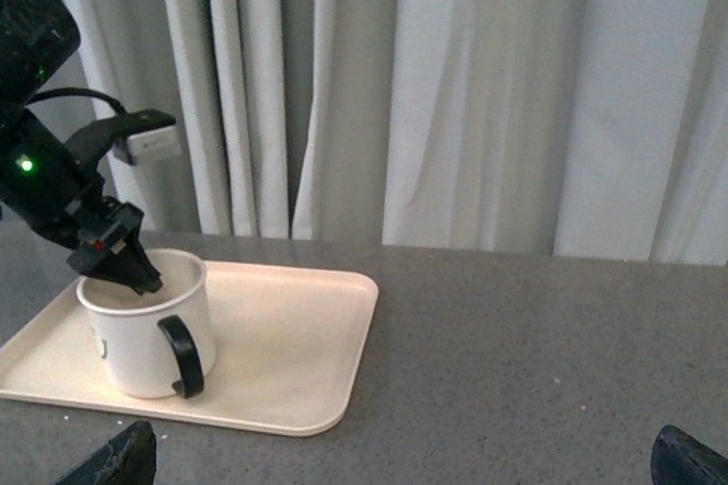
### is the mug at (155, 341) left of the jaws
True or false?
True.

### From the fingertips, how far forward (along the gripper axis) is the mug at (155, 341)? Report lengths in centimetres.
Still 27.8cm.

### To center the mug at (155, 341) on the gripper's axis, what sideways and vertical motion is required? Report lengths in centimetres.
The gripper should go 15.1cm to the left and 16.4cm down.

